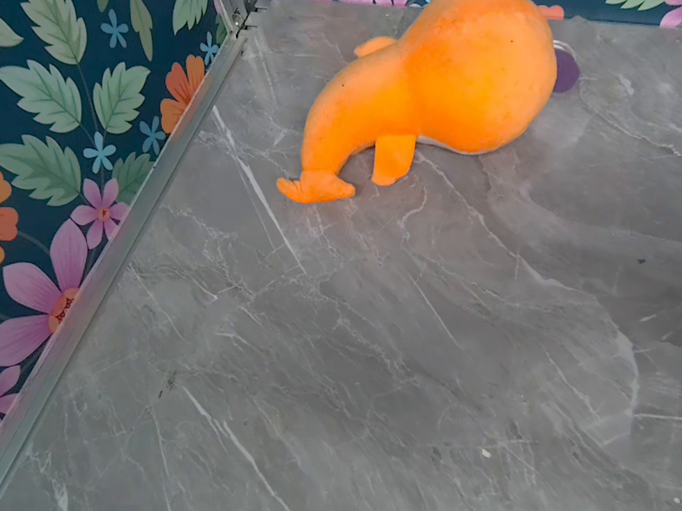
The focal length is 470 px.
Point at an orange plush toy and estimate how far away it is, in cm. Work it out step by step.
Pixel: (453, 85)
Endpoints: (283, 193), (546, 21)
Size in the image = √((546 − 283)² + (193 − 21)²) = 314 px
Real size ≈ 22.5 cm
Distance = focal length × real size ÷ size in the image = 470 × 22.5 ÷ 314 = 33.7 cm
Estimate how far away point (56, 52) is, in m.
0.36
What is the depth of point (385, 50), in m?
0.35
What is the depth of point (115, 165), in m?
0.43
